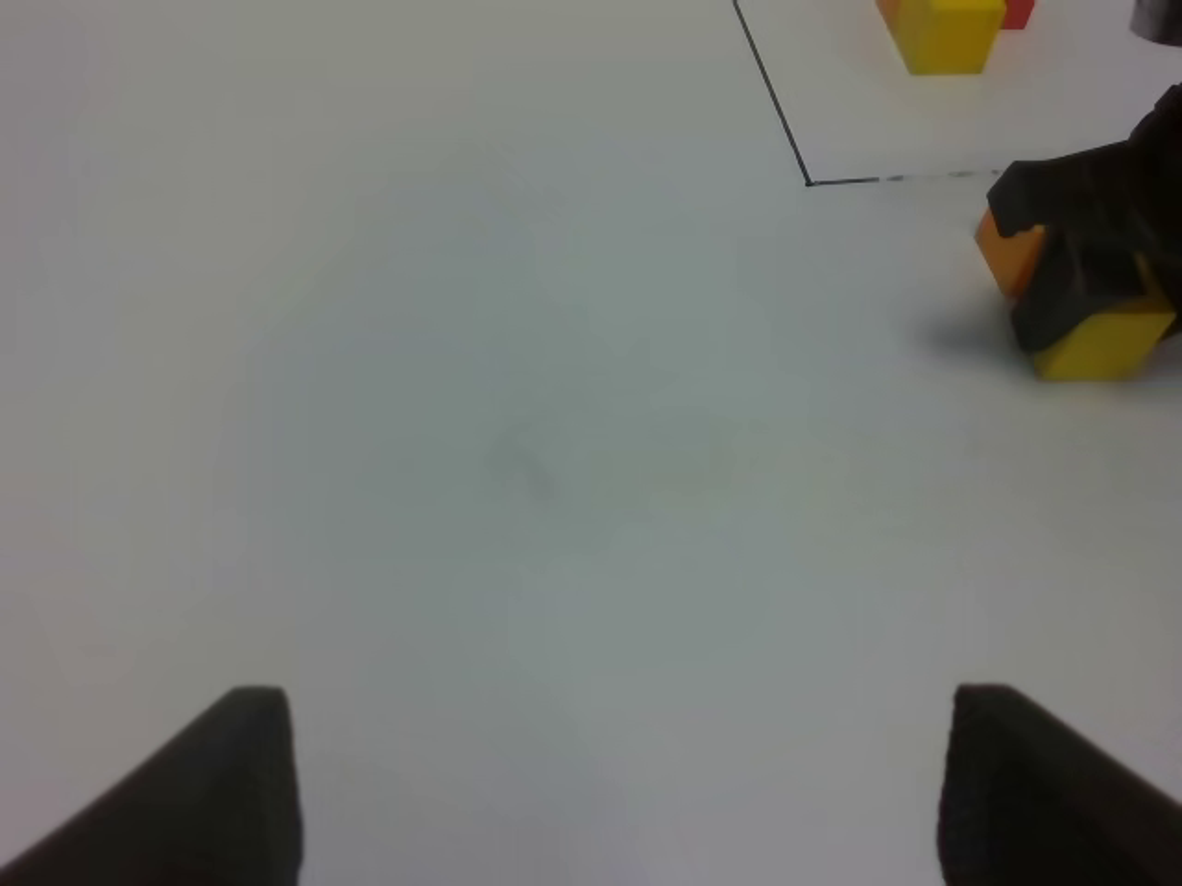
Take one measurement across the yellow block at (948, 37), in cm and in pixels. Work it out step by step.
True size ≈ 5.1 cm
Endpoints: (894, 37), (994, 37)
Apparent size = 994 − 894 = 100 px
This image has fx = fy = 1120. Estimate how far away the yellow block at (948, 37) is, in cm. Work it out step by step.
Distance from the camera = focal length × true size / apparent size = 1120 × 5.1 / 100 = 57.1 cm
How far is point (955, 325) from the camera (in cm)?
49.1
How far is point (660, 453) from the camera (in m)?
0.443
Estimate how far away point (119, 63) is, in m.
0.577
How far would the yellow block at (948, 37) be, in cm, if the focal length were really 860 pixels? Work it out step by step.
Distance from the camera = focal length × true size / apparent size = 860 × 5.1 / 100 = 43.9 cm
